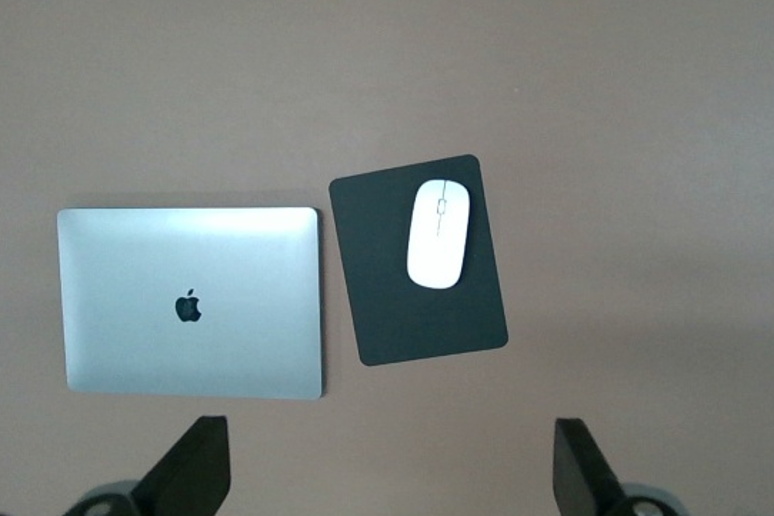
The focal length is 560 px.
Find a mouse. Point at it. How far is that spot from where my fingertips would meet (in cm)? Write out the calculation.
Where the fingertips would meet: at (391, 447), depth ≈ 16.4 cm
Mouse: at (436, 235), depth ≈ 57.5 cm
Forward = object depth - fingertip depth = 57.5 - 16.4 = 41.1 cm
Right of the fingertips ≈ 2.1 cm
Down from the fingertips ≈ -6.5 cm
Total distance = √(forward² + right² + down²) = √(41.1² + 2.1² + (-6.5)²) = 41.7 cm
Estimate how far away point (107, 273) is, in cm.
62.4
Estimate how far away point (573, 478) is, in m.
0.128
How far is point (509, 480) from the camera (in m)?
0.604
